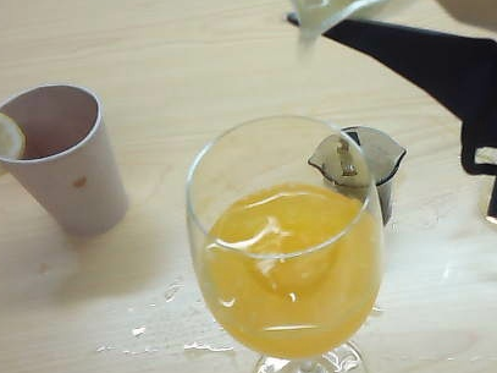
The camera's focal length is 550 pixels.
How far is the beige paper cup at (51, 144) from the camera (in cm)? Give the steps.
True span ≈ 10.6 cm
Edge pixels: (36, 88), (76, 233)
Span in pixels = √((76 - 36)² + (233 - 88)²) = 150 px
Distance from the camera = focal length · true span / span in pixels = 550 · 10.6 / 150 = 38.9 cm
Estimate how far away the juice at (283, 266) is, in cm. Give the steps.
True span ≈ 7.1 cm
Edge pixels: (206, 241), (376, 298)
Span in pixels = √((376 - 206)² + (298 - 241)²) = 179 px
Distance from the camera = focal length · true span / span in pixels = 550 · 7.1 / 179 = 21.8 cm
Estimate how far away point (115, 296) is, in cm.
39.2
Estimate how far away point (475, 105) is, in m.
0.180
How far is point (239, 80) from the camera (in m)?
0.525
